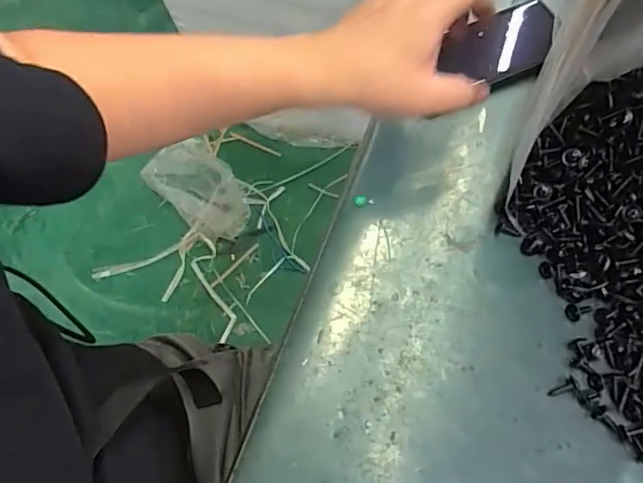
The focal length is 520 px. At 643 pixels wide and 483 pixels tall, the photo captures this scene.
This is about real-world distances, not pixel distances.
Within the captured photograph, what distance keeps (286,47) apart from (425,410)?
0.910ft

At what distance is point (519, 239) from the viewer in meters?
0.423

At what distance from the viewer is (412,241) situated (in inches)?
16.85

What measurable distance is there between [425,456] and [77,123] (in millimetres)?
303

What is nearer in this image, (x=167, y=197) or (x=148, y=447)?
(x=148, y=447)

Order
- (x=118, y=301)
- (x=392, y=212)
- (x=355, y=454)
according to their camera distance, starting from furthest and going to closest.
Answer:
(x=118, y=301), (x=392, y=212), (x=355, y=454)

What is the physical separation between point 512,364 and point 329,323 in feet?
0.455

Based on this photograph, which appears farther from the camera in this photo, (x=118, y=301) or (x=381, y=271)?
(x=118, y=301)

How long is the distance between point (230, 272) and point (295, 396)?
888mm

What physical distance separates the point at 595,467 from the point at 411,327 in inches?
6.02

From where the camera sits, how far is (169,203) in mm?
1347

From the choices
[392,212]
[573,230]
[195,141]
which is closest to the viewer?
[573,230]

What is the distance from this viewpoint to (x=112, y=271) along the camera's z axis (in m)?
1.264

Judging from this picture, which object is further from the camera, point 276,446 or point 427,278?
point 427,278

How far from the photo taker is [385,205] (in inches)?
17.42

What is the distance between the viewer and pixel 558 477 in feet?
1.145

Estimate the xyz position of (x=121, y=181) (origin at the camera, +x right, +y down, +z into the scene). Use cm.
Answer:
(-54.4, -16.2, 141.1)

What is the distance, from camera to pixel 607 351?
0.378 m

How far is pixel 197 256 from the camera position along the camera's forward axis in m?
1.260

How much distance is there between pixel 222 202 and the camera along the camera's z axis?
130.8 cm

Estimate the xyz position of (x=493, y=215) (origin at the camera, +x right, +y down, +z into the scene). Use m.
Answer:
(0.144, -0.022, 0.436)

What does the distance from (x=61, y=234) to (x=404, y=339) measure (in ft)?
3.916

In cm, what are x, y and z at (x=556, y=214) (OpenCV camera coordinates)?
(18.3, -2.1, 40.2)
